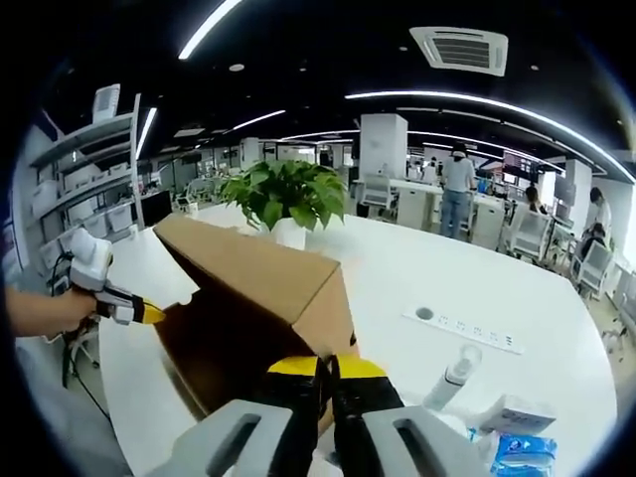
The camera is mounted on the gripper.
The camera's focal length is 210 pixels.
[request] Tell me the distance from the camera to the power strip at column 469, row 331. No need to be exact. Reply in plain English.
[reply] The power strip at column 469, row 331 is at a depth of 341 mm.
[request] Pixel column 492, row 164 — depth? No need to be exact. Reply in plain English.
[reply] Relative to the camera, pixel column 492, row 164 sits at a depth of 4299 mm.
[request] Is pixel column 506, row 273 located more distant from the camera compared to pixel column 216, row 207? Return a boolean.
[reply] False
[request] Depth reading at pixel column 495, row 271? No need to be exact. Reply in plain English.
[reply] Pixel column 495, row 271 appears at a camera distance of 555 mm.
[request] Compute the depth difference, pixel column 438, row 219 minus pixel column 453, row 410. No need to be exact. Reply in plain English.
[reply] The depth offset of pixel column 438, row 219 relative to pixel column 453, row 410 is 2919 mm.
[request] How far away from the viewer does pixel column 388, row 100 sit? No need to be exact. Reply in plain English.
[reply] The camera's distance to pixel column 388, row 100 comes out to 3800 mm.
